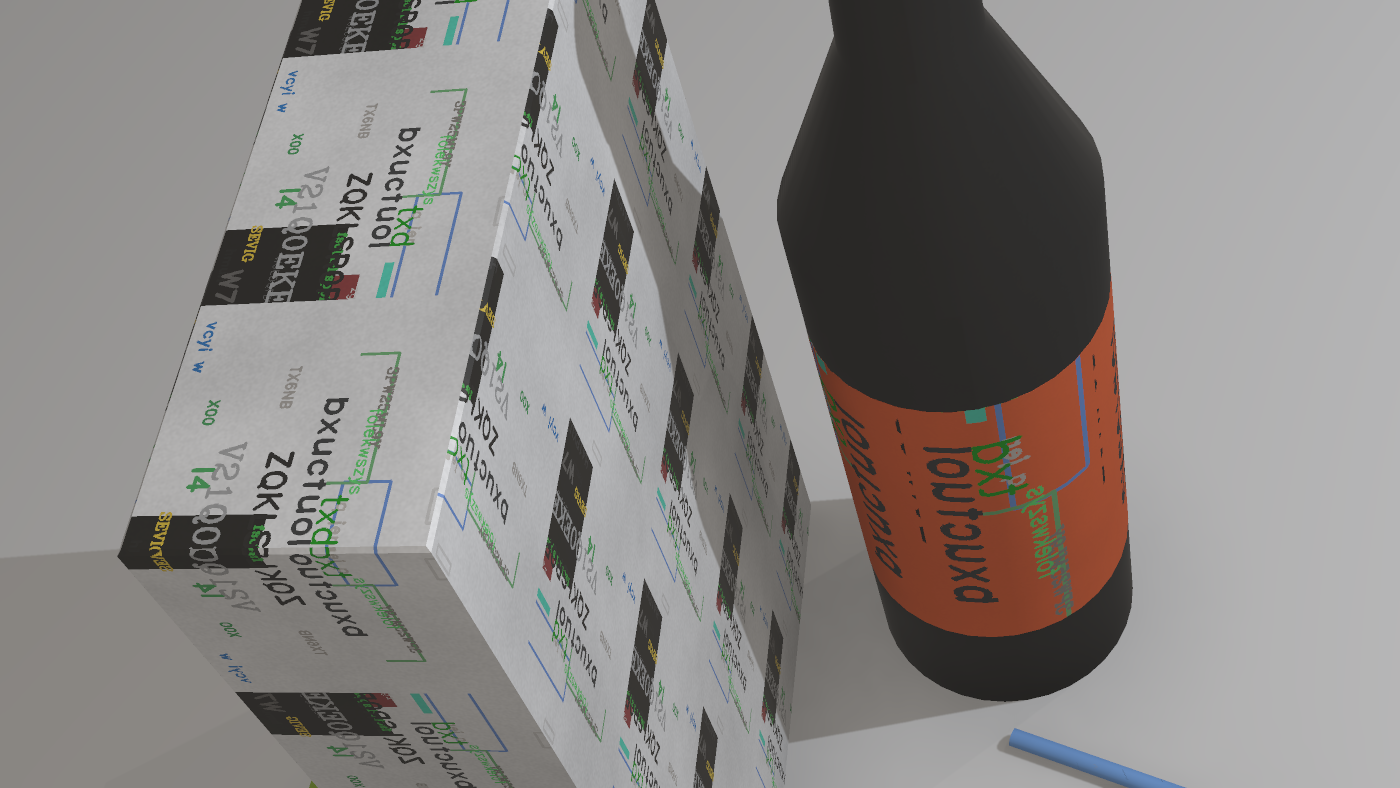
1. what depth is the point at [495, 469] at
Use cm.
33.9 cm
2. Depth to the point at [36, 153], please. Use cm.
81.7 cm
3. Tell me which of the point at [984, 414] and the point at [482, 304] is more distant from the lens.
The point at [984, 414]
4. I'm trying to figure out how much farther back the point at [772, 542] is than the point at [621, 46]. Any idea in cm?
14.2 cm
